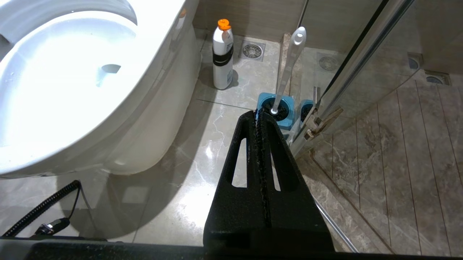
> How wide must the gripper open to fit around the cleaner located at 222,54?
Around 6.2 centimetres across.
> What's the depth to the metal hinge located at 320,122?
That's 44.4 centimetres.
